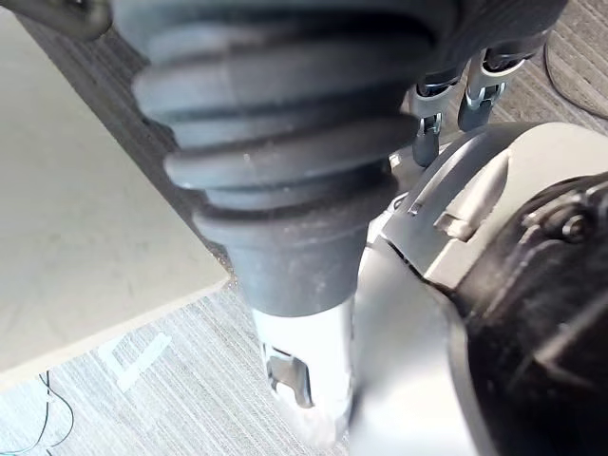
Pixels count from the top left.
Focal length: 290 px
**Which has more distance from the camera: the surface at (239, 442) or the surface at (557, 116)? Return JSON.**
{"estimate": "surface at (239, 442)"}

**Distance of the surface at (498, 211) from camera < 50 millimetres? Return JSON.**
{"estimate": false}

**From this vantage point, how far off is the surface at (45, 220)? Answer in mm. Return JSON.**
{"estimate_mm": 360}

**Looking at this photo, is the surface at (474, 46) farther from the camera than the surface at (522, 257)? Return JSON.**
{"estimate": false}

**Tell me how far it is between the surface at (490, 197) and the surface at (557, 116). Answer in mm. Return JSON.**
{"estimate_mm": 535}

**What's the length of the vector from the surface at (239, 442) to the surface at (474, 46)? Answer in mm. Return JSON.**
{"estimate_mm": 749}

